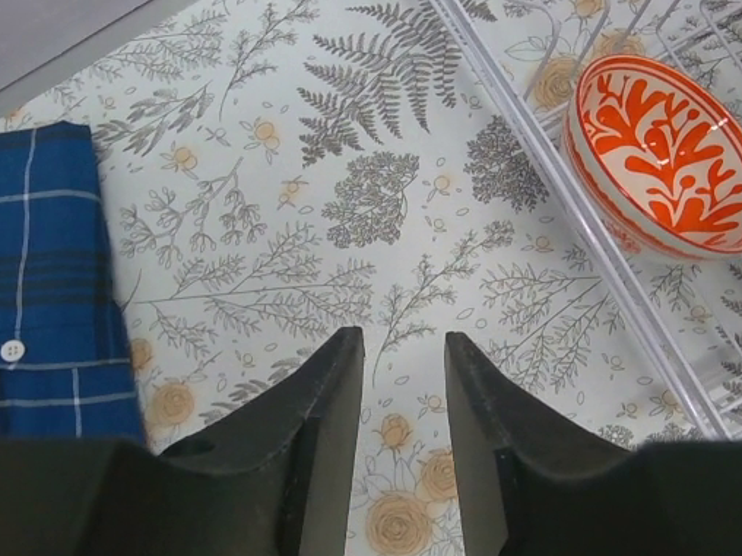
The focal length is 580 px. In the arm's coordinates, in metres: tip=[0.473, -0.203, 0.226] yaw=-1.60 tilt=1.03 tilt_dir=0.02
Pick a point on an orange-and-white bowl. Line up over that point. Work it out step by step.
Orange-and-white bowl: at (677, 177)
Where the gripper would land: (431, 354)
Offset right in the picture ≈ 0.136 m
Offset up in the picture ≈ 0.096 m
Picture right, in the arm's axes = (cos(yaw), sin(yaw)) = (cos(-1.60), sin(-1.60)) = (-0.029, -1.000)
Picture up, in the arm's axes = (-sin(yaw), cos(yaw)) = (1.000, -0.029)
Move = offset right × picture right + offset up × picture up = 0.136 × (-0.029, -1.000) + 0.096 × (1.000, -0.029) = (0.092, -0.139) m
New position = tip + move = (0.473, -0.203) + (0.092, -0.139) = (0.565, -0.342) m
Distance to move = √(0.092² + (-0.139)²) = 0.167 m
Lined up already (within 0.02 m)? 0.167 ≥ 0.02, so no
